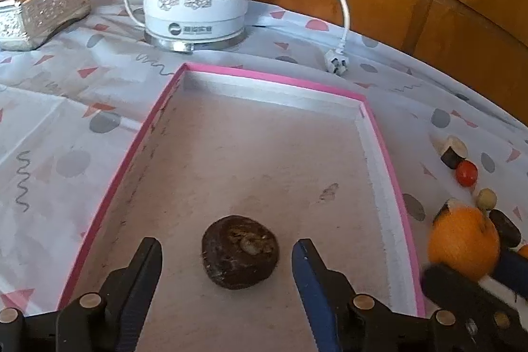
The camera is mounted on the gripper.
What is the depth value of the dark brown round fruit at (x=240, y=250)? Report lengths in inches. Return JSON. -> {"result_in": 5.9}
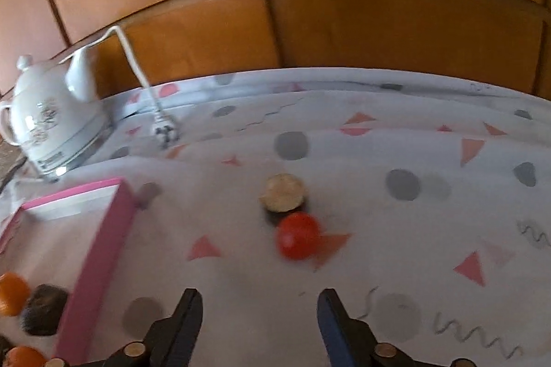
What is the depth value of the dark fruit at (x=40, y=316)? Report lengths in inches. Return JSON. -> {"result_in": 5.8}
